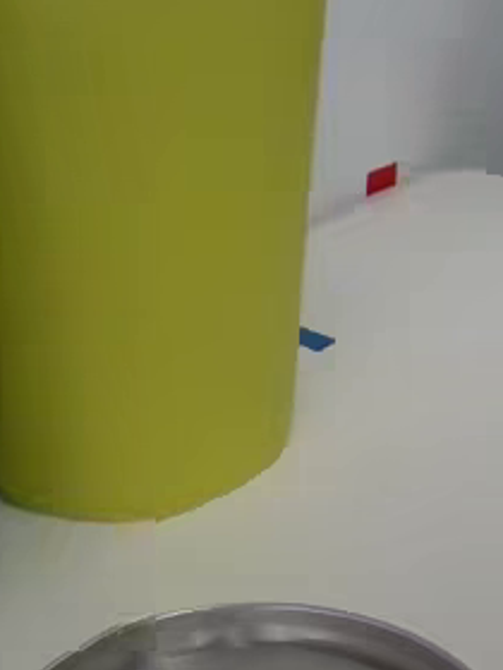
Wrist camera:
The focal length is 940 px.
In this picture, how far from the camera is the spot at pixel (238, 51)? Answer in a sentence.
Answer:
It's roughly 0.326m from the lens.
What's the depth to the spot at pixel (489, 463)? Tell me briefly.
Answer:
Maybe 0.426m.
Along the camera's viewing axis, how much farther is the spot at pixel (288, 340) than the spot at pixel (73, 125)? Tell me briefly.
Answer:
Just about 0.101m.
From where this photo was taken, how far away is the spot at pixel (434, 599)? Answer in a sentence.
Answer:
The depth is 0.345m.
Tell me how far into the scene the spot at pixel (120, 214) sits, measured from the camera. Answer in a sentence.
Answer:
Its depth is about 0.332m.
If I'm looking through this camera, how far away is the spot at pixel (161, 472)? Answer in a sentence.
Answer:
It's roughly 0.390m from the lens.
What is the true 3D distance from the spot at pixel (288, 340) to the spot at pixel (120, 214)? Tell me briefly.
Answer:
Approximately 0.111m.
